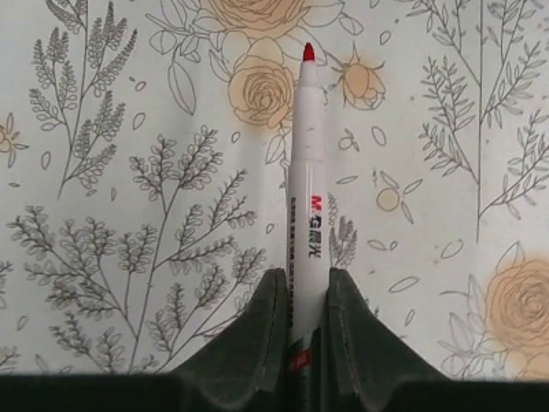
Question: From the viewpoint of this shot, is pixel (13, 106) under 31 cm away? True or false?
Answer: true

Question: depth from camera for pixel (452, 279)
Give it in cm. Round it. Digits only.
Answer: 22

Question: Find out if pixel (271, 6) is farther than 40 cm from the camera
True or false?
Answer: false

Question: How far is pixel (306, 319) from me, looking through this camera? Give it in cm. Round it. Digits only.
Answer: 12

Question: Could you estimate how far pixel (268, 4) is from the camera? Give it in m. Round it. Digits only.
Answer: 0.21

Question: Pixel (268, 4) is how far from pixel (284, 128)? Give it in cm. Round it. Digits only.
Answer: 5

